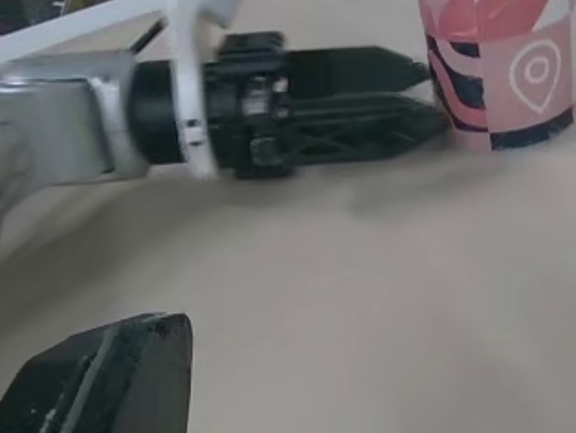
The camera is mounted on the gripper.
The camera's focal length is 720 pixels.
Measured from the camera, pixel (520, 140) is 0.308 m away.
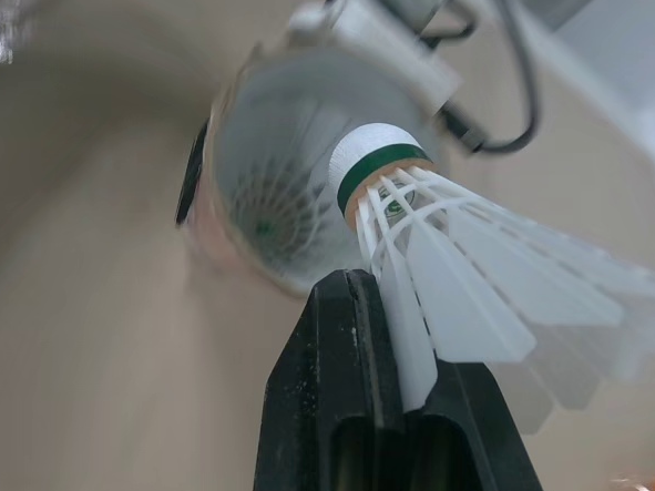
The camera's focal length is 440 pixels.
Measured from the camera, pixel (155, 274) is 0.215 m away.
